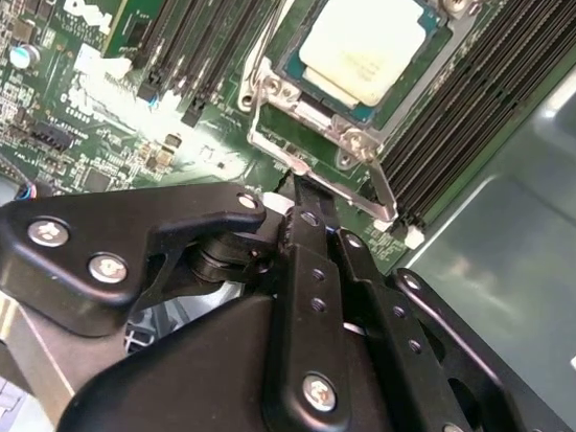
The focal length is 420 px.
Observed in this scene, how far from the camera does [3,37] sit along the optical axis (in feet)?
0.56

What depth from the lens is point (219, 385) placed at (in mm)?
63

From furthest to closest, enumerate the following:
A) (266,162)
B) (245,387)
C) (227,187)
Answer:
(266,162) → (227,187) → (245,387)

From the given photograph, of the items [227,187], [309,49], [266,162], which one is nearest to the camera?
[227,187]

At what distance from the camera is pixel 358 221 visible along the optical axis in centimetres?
22.5

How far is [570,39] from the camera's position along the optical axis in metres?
0.18

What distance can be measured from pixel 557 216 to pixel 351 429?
0.469ft

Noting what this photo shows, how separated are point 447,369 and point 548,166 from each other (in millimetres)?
123

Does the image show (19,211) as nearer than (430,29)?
Yes

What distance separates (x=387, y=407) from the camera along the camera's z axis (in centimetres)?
7.6

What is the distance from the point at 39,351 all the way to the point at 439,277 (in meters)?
0.18

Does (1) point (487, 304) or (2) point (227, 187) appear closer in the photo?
(2) point (227, 187)

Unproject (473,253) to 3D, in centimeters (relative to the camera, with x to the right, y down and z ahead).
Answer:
(8.7, 1.8, 19.7)

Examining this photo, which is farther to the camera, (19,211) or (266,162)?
(266,162)

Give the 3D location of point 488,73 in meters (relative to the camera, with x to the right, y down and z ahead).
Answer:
(0.091, -0.065, 0.190)

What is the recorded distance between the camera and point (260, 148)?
19.3 cm

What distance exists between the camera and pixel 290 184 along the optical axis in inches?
6.11

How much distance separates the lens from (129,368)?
0.06m

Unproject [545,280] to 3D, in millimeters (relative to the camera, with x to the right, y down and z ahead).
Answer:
(97, 25, 158)

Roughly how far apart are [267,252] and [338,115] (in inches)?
3.96

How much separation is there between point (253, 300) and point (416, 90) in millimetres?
146

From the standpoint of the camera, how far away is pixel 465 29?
180 mm

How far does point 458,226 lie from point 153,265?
168mm
